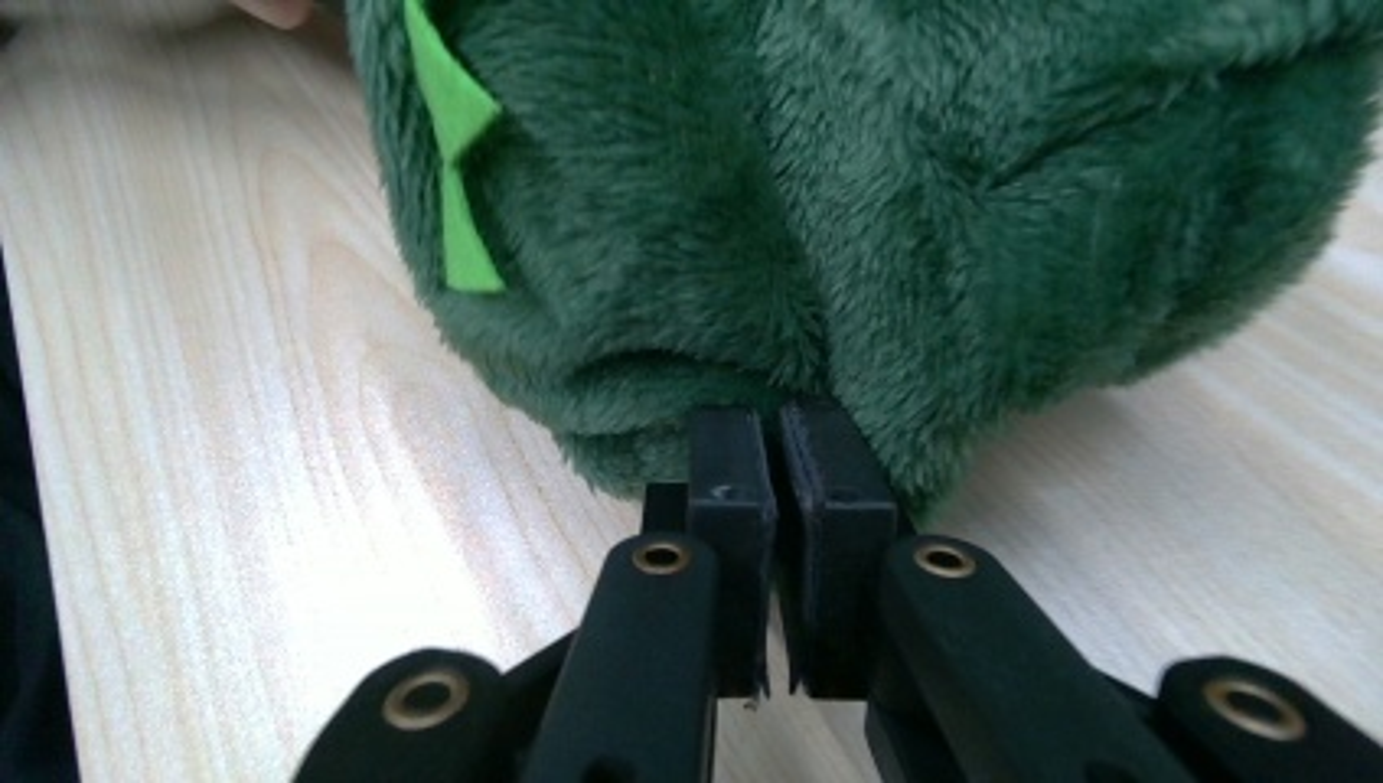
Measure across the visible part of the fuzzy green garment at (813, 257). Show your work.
Real size ≈ 10.3 cm
Endpoints: (406, 257), (1312, 257)
Size in pixels = 1312 − 406 = 906 px
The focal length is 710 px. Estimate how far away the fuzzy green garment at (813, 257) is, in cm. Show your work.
Depth = focal length × real size / size in pixels = 710 × 10.3 / 906 = 8.1 cm
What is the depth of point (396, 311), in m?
0.154
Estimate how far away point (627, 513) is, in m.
0.123
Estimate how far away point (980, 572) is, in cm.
6.6
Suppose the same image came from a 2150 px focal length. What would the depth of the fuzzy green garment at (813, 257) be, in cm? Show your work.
Depth = focal length × real size / size in pixels = 2150 × 10.3 / 906 = 24.4 cm
